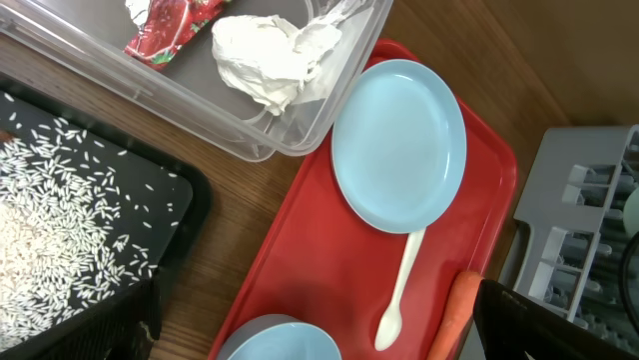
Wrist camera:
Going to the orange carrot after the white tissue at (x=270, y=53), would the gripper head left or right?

Right

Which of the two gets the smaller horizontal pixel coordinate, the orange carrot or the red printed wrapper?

The red printed wrapper

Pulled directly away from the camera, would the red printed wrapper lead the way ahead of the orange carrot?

No

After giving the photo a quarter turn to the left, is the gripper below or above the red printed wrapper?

Above

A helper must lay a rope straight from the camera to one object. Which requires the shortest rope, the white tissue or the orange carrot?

The white tissue

